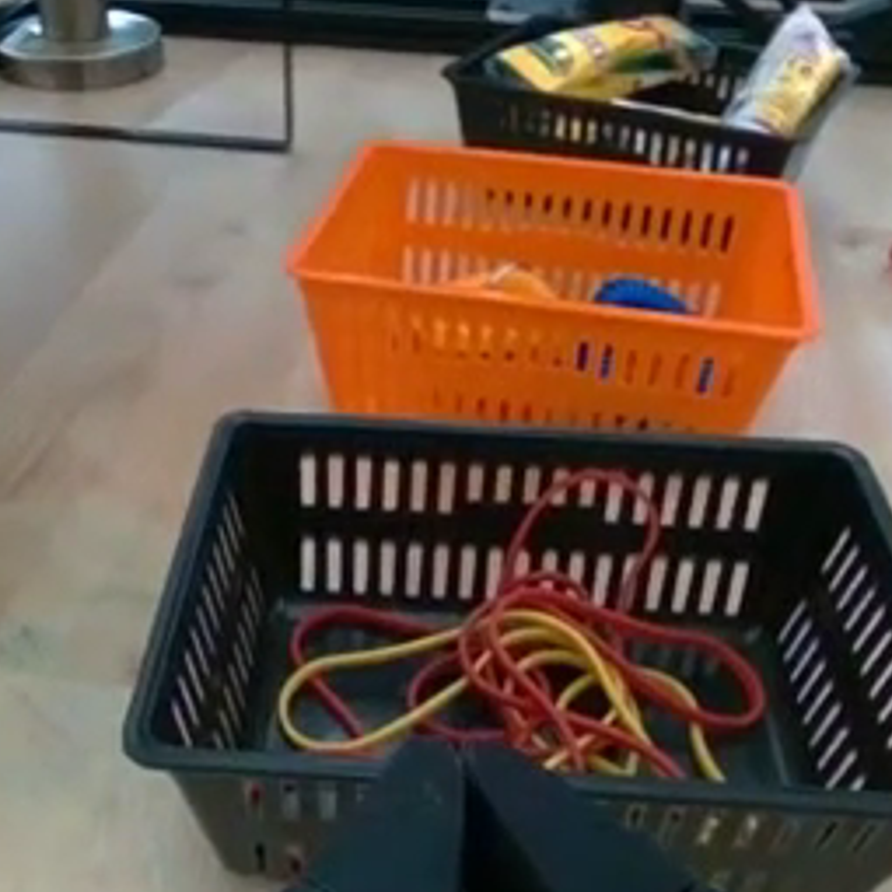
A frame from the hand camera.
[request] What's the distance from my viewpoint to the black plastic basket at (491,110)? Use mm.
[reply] 496 millimeters
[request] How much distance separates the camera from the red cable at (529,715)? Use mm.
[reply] 271 millimeters
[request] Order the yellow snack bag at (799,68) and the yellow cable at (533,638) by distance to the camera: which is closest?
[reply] the yellow cable
